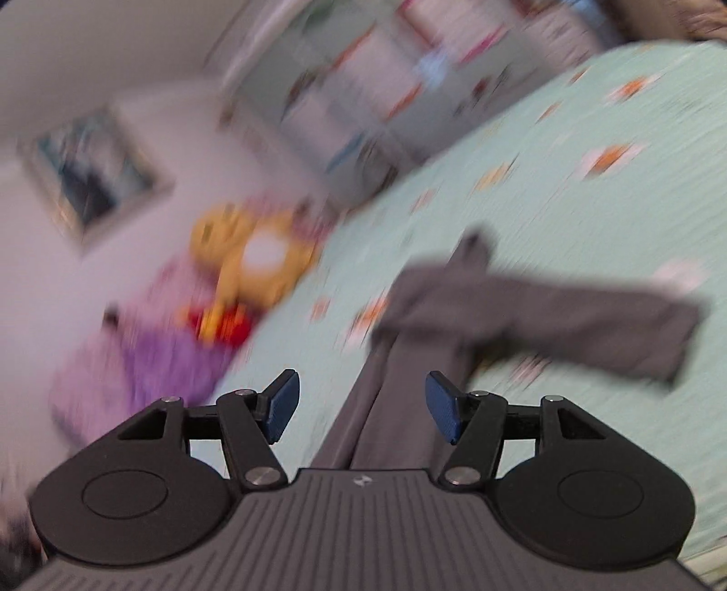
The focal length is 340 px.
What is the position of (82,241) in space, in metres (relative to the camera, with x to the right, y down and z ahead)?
(-1.434, -0.293, 1.247)

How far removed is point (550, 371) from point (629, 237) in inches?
7.29

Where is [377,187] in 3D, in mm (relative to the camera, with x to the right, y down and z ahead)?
(80, -904, 2655)

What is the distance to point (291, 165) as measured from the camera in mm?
2663

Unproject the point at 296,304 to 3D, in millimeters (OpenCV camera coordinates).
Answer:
(-270, 19, 1273)

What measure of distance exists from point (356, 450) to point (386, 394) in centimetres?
7.6

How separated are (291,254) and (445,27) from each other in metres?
1.867

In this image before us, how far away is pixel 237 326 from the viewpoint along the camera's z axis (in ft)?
4.405

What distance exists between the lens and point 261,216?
196.2 cm

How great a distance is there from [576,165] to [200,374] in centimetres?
128.1

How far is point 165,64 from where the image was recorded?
1836 mm

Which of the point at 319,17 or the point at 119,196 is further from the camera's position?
the point at 319,17

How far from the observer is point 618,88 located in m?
0.576

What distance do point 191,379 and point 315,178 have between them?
211.7cm

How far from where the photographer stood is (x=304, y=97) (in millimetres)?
2327

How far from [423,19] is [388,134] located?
0.955 meters

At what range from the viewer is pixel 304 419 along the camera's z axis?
0.529m

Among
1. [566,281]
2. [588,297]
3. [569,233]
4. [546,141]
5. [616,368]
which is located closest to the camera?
[616,368]

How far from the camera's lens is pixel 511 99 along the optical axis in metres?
1.908

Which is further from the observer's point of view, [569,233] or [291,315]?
[291,315]

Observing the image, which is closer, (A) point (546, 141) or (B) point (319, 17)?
(A) point (546, 141)

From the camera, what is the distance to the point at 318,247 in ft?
6.698

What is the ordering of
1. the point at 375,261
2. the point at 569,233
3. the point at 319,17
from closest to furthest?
1. the point at 569,233
2. the point at 375,261
3. the point at 319,17
